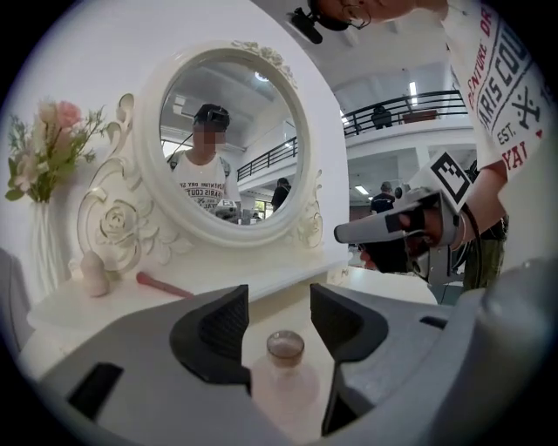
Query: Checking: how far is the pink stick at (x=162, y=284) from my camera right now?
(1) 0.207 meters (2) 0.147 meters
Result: 2
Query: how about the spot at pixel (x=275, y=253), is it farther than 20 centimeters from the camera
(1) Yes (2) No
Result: 1
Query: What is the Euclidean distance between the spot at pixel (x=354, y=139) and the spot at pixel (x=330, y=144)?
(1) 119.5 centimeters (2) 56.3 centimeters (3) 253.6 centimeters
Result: 3
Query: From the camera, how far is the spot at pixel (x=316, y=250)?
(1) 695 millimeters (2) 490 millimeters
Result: 2
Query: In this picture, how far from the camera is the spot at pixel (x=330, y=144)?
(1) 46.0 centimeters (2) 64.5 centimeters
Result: 2
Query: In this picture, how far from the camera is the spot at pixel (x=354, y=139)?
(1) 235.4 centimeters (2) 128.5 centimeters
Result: 1
